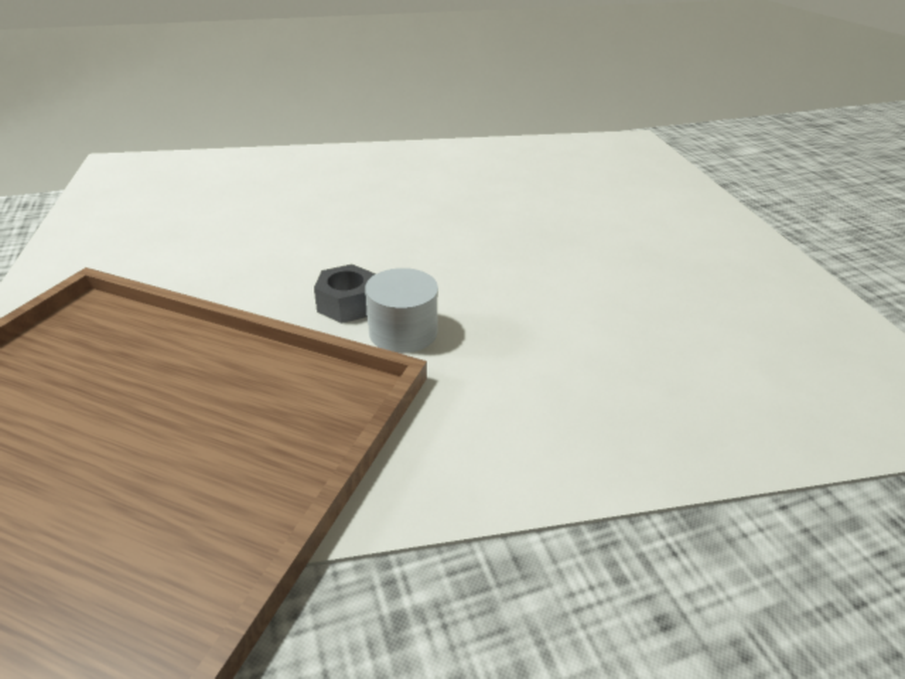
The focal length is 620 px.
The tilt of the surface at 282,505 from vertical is 90°.
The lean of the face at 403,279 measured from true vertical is 90°.
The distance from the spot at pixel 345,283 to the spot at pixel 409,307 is 6.9 centimeters.
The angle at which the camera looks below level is 38°.
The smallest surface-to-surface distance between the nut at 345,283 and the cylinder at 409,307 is 0.4 centimeters.
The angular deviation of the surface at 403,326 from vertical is 0°.
